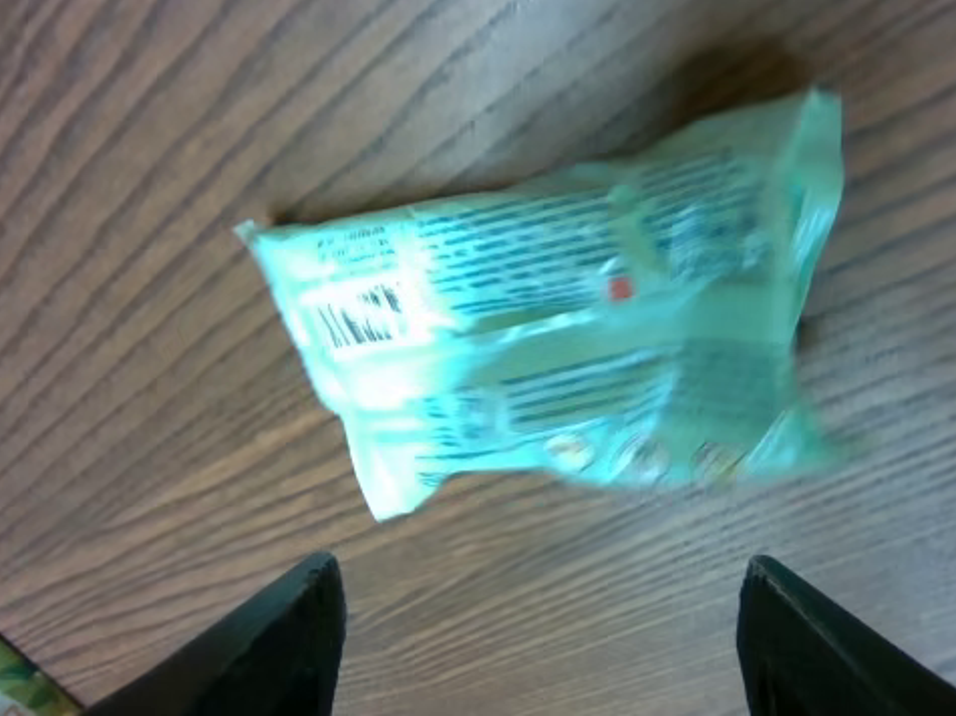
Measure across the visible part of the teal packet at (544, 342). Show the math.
Physical size ≈ 11.2 cm
Edge pixels: (320, 396), (810, 280)
Size in pixels = √((810 − 320)² + (396 − 280)²) = 504 px
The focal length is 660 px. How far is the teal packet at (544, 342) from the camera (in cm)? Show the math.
Depth = focal length × physical size / size in pixels = 660 × 11.2 / 504 = 14.7 cm
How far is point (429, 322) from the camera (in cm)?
13.9
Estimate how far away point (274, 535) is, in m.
0.216
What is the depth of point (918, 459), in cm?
16.4
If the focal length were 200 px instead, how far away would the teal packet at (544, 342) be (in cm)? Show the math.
Depth = focal length × physical size / size in pixels = 200 × 11.2 / 504 = 4.4 cm
